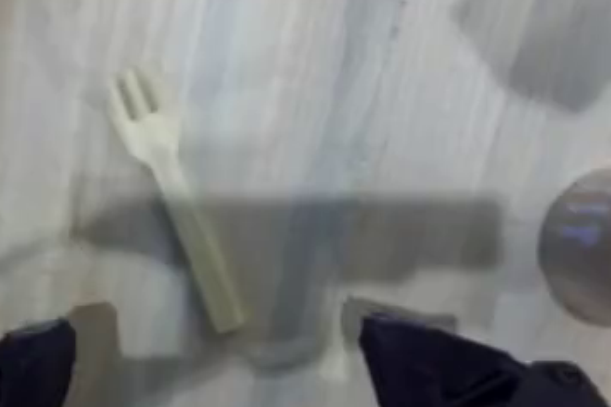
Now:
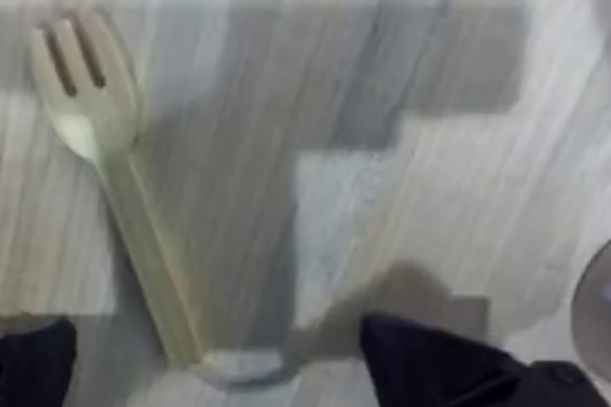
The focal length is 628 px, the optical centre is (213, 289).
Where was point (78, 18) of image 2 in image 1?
[138, 67]
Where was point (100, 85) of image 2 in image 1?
[154, 111]
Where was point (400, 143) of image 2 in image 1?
[378, 135]
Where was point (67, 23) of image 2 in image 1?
[131, 71]
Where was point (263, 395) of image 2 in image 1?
[294, 354]
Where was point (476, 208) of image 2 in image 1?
[446, 181]
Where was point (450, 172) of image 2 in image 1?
[421, 154]
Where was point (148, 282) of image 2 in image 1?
[195, 259]
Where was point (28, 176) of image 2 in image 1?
[104, 183]
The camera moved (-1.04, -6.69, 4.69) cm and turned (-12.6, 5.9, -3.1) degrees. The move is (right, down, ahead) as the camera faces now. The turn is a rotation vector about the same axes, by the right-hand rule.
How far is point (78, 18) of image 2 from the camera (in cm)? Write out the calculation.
In image 1: (138, 67)
Lens distortion: small
Corrected for the turn = (138, 67) rotated by (12.6, -5.9, 3.1) degrees = (76, -117)
Disparity in y = -117 - 18 = -135 px
Pixels from centre = -117 - 289 = -406 px
Depth = (focal length × move down - pixels from centre × move ahead) / disparity = (628 × (-6.69) - (-406) × 4.69) / (-135) = (-4201.32 - (-1904.14)) / (-135) = -2297.18 / (-135) = 17.0 cm
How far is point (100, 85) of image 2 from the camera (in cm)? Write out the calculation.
In image 1: (154, 111)
Lens distortion: small
Corrected for the turn = (154, 111) rotated by (12.6, -5.9, 3.1) degrees = (94, -60)
Disparity in y = -60 - 85 = -145 px
Pixels from centre = -60 - 289 = -349 px
Depth = (focal length × move down - pixels from centre × move ahead) / disparity = (628 × (-6.69) - (-349) × 4.69) / (-145) = (-4201.32 - (-1636.81)) / (-145) = -2564.51 / (-145) = 17.7 cm
